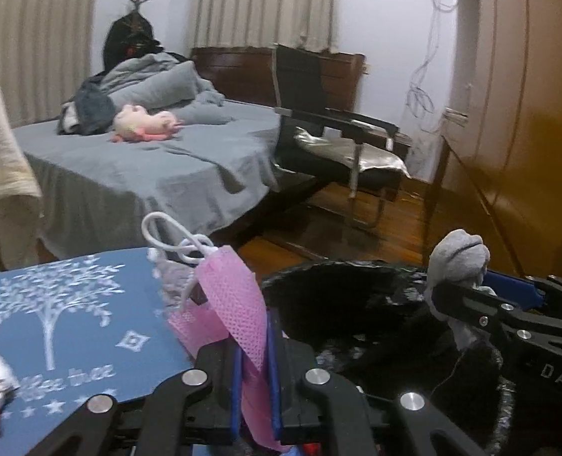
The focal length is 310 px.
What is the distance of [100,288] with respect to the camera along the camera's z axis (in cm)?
33.1

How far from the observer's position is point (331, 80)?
228.4 centimetres

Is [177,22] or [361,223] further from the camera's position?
[177,22]

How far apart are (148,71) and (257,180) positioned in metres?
0.934

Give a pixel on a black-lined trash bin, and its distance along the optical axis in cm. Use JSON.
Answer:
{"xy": [354, 298], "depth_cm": 41.6}

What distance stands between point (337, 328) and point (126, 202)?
65.1cm

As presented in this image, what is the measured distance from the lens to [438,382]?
32.7 cm

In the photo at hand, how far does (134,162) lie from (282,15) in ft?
7.119

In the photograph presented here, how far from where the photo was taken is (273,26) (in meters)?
2.288

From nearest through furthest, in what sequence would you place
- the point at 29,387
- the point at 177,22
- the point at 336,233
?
the point at 29,387 → the point at 336,233 → the point at 177,22

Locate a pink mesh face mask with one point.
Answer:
(236, 313)

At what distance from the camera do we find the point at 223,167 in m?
1.069

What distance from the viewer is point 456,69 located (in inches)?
74.34

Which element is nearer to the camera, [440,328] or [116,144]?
[440,328]

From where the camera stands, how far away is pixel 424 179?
2.321 meters

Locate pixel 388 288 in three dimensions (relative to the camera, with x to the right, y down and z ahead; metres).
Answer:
(0.148, 0.081, 0.396)

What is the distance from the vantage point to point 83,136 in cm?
126.6

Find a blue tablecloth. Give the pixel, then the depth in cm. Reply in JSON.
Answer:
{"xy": [69, 313], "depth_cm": 28.3}

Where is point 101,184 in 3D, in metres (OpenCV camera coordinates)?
(-0.540, -0.137, 0.811)

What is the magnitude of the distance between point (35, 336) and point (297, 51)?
1470mm
